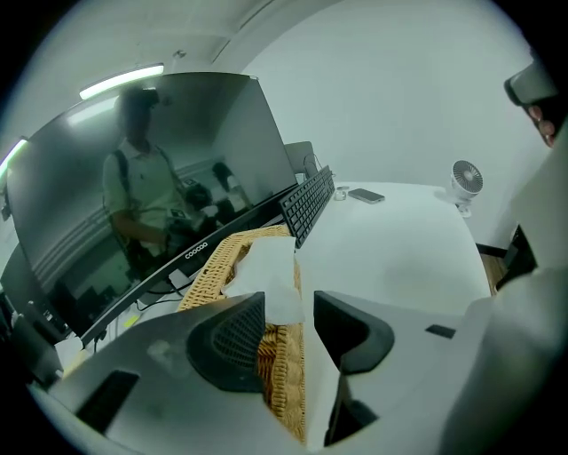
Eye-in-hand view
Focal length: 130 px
Q: From the camera's point of view, is the white tissue at 267,271 or the wicker tissue box at 217,259 farther away?
A: The wicker tissue box
Q: What's the z-distance of the white desk at 399,259 from the camera?
A: 20.9cm
Q: Which has the larger distance to the camera, the keyboard at 310,200 or pixel 250,296?
A: The keyboard at 310,200
Q: distance camera pixel 307,310
A: 18.6cm
Q: What is the direct line distance between the white tissue at 267,271 and the keyboard at 310,200?
A: 27.6cm
